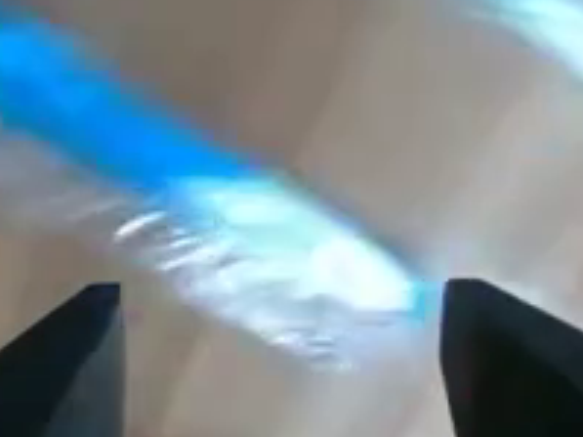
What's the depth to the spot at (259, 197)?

15.9 cm

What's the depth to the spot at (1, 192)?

14.1 cm

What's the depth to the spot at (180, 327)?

17.5 cm

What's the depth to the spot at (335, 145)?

15.7 cm

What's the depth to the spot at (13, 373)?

7.8 cm

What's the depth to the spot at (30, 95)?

13.1 cm

